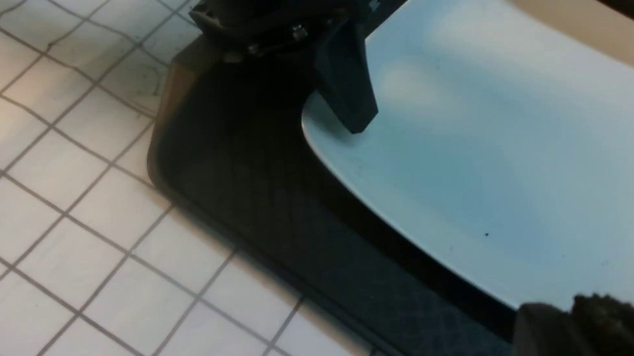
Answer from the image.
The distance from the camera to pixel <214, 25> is 0.306 m.
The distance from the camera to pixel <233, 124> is 0.387 m.
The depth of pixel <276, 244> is 0.346 m.
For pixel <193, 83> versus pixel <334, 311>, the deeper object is pixel <193, 83>.
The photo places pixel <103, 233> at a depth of 0.351 m.
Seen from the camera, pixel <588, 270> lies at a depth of 0.336 m.
